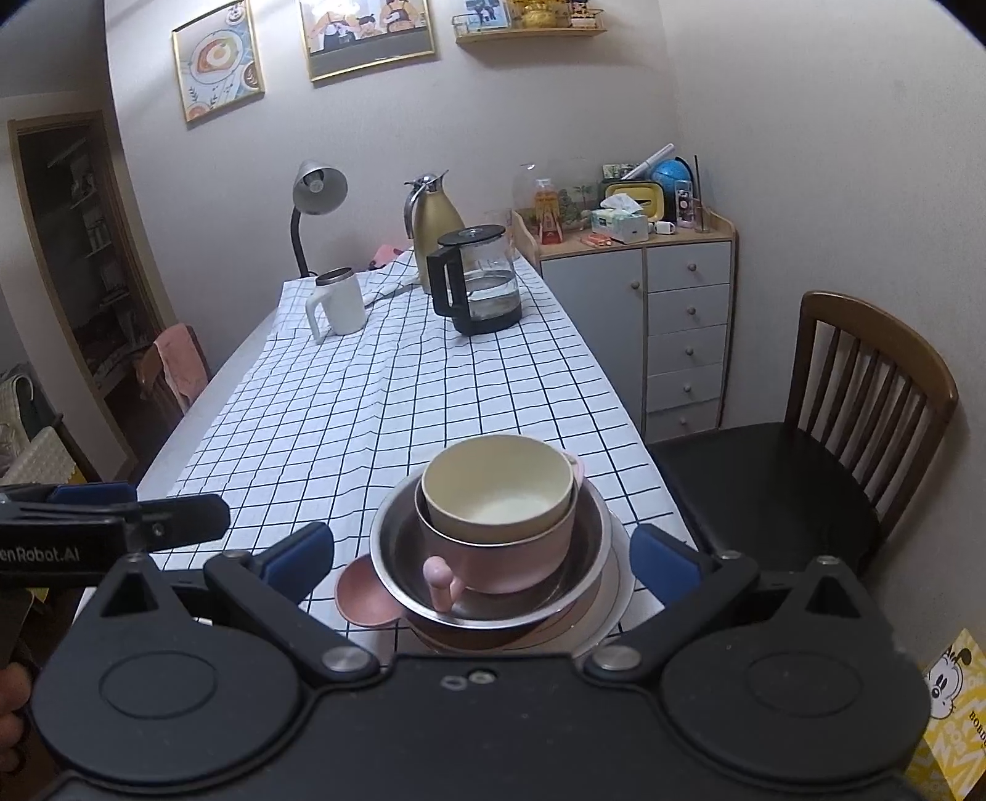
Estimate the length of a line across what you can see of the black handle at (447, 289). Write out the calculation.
True size ≈ 12.3 cm
Edge pixels: (442, 247), (451, 317)
Size in pixels = √((451 − 442)² + (317 − 247)²) = 71 px
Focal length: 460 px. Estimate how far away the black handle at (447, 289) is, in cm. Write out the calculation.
Depth = focal length × true size ÷ size in pixels = 460 × 12.3 ÷ 71 = 79.7 cm
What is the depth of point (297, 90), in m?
1.058
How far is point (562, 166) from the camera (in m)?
1.288
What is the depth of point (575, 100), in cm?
116.5
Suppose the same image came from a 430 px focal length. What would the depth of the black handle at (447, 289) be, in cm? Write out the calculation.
Depth = focal length × true size ÷ size in pixels = 430 × 12.3 ÷ 71 = 74.5 cm
